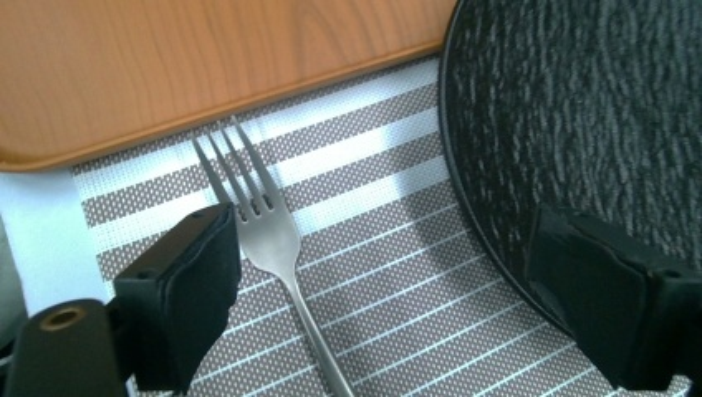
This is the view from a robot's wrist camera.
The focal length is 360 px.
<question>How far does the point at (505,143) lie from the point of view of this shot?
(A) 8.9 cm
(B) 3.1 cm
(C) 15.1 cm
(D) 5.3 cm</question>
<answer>C</answer>
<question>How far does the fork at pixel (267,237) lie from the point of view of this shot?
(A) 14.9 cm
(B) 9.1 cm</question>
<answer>A</answer>
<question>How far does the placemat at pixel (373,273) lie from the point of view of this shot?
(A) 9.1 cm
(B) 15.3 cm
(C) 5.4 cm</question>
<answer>B</answer>
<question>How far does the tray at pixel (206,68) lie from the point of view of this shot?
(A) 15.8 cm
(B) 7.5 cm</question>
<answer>A</answer>
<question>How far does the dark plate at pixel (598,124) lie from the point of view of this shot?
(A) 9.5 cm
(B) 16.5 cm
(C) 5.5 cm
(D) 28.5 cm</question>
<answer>B</answer>
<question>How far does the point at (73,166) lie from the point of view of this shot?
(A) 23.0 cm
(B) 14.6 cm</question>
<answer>B</answer>
